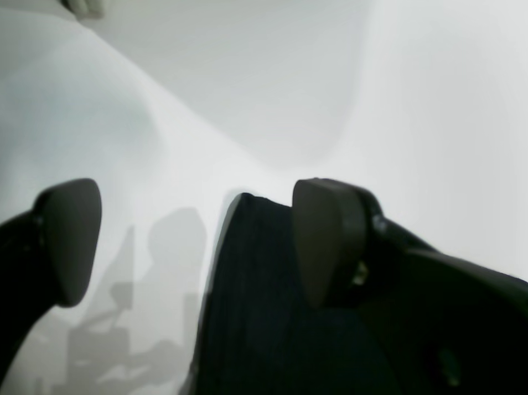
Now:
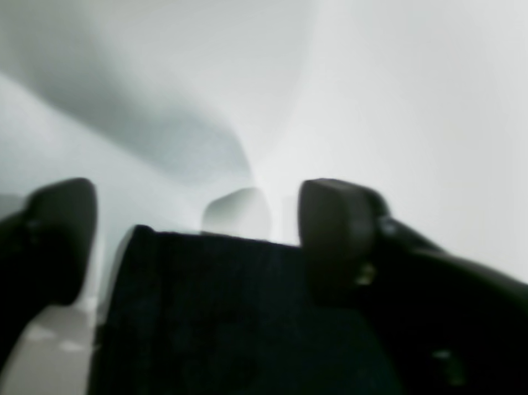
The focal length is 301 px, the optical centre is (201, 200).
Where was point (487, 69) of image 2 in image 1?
[474, 129]
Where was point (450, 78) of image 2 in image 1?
[447, 133]
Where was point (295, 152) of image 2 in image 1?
[341, 170]
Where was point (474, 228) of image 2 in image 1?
[471, 238]
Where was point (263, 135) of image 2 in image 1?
[320, 158]
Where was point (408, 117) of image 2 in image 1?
[417, 155]
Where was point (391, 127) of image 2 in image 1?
[405, 161]
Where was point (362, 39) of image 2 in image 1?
[384, 106]
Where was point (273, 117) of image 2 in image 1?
[327, 148]
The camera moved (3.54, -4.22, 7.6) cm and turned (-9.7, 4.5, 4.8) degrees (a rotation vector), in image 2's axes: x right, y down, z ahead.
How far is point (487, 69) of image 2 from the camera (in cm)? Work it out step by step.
Match in image 1: (474, 129)
Lens distortion: too large to triangulate
Estimated depth ≈ 15.6 cm
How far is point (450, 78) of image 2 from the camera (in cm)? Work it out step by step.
Match in image 1: (447, 133)
Lens distortion: small
With the camera's turn undone = (447, 133) rotated by (9.7, -4.5, -4.8) degrees = (414, 63)
Disparity in x = 414 - 450 = -36 px
Pixels from centre = 414 - 201 = 213 px
Depth = (focal length · move right - pixels from centre · move ahead) / disparity = (301 · 3.54 - 213 · 7.6) / (-36) = (1065.54 - 1618.8) / (-36) = -553.26 / (-36) = 15.4 cm
